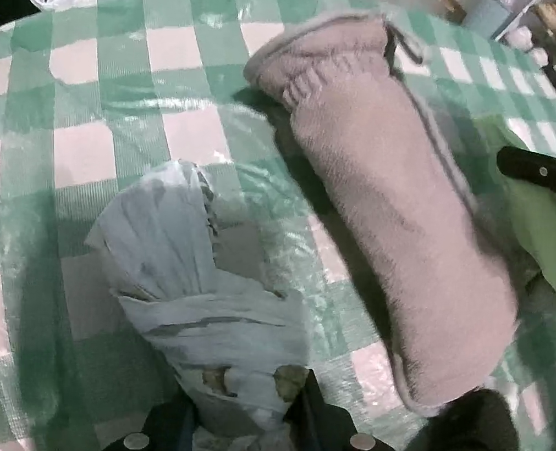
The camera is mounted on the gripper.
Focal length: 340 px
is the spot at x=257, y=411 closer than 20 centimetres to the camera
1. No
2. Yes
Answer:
2
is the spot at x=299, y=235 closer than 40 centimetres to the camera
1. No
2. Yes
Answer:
2
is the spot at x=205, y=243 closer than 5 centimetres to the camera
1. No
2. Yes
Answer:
1
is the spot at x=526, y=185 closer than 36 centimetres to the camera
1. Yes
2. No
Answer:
1
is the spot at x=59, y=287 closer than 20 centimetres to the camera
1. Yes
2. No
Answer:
1
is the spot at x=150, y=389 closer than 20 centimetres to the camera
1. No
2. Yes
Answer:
2
